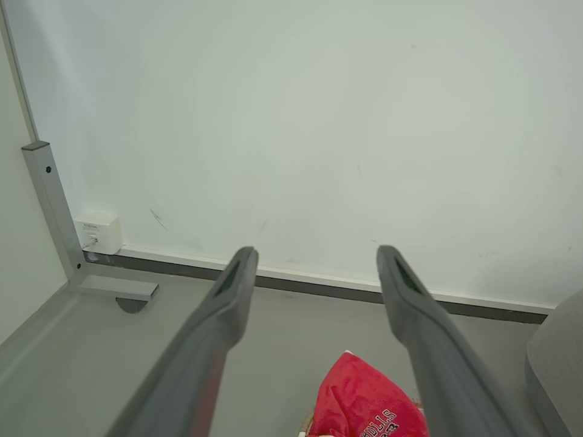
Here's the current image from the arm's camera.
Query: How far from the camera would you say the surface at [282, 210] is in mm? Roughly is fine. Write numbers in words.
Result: Seven hundred eighteen millimetres.
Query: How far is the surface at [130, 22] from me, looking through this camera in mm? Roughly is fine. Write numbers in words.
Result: Five hundred sixty-nine millimetres.
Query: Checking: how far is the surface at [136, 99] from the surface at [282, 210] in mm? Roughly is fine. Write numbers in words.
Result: Three hundred eighty-six millimetres.
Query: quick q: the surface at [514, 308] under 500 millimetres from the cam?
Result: Nope.
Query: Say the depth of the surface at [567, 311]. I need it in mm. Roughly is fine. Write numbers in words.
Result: Four hundred ninety-three millimetres.
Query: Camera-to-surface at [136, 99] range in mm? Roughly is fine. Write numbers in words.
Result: Six hundred thirty-six millimetres.
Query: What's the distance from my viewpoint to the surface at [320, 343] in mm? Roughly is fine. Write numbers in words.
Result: Six hundred eighty-one millimetres.
